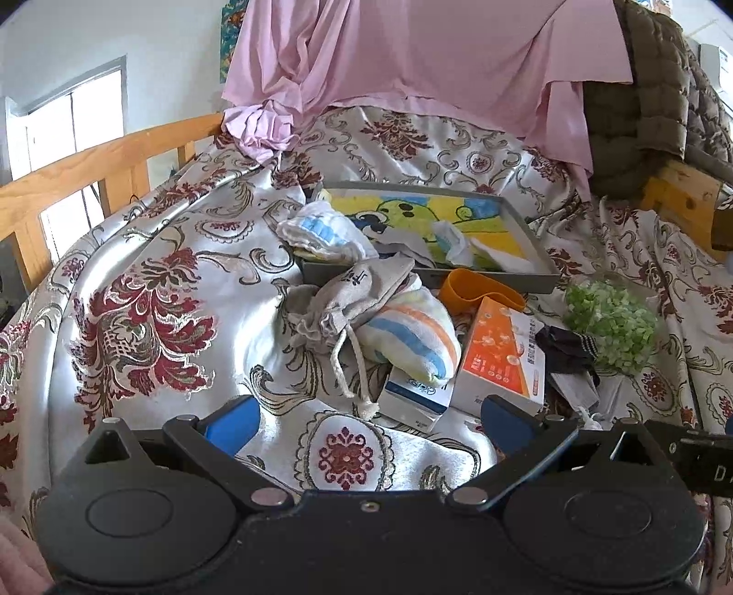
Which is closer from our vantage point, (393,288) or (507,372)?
(507,372)

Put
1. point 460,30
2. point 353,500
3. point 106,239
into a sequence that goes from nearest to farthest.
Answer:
1. point 353,500
2. point 106,239
3. point 460,30

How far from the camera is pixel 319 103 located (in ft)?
2.831

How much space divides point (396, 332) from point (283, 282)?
15.9 centimetres

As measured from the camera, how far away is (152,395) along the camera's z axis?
0.644 feet

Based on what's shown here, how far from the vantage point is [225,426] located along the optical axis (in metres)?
0.108

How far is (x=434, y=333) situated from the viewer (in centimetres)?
25.8

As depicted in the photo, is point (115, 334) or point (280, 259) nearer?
point (115, 334)

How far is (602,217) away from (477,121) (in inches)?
15.42

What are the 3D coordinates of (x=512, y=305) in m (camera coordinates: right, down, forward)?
(0.153, -0.013, 0.351)

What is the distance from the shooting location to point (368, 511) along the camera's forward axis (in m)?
0.057

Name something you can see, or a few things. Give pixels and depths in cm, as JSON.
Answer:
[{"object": "bedspread", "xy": [150, 256], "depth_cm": 28.4}]

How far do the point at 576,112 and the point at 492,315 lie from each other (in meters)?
0.736

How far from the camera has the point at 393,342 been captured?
0.857ft

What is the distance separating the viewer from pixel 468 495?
0.194 feet

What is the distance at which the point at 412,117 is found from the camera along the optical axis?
2.345 feet

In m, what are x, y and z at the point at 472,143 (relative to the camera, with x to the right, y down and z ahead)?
(0.232, -0.399, 0.691)

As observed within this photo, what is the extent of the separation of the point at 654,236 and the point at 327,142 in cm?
70.8
